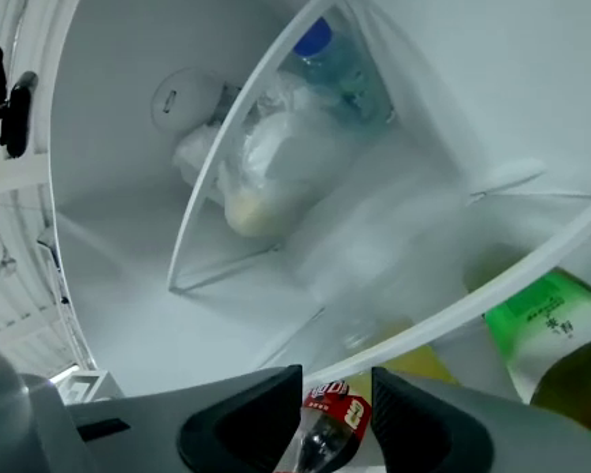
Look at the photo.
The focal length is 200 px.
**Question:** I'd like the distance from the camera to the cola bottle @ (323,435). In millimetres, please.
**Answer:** 186

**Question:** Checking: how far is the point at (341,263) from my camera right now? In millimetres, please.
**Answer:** 436

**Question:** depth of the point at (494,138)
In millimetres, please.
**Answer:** 114

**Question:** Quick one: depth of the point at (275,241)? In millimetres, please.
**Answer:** 516

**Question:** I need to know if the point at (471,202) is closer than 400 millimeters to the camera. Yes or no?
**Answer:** yes

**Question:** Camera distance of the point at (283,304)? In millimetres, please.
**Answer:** 424

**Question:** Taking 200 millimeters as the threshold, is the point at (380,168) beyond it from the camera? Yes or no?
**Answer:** yes

